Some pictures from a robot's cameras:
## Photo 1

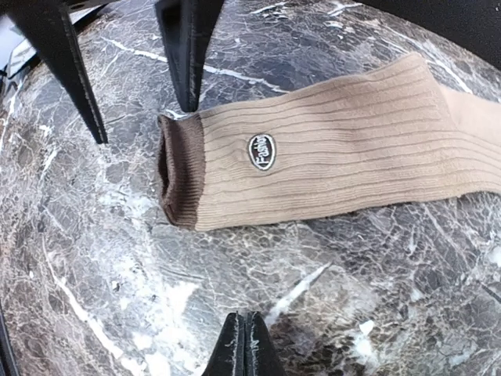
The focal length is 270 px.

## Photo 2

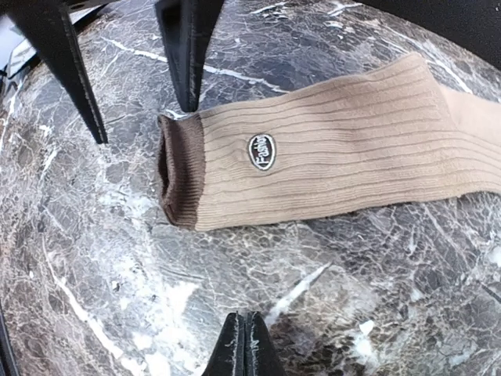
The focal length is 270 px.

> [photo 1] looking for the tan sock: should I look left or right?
right
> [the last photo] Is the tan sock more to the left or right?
right
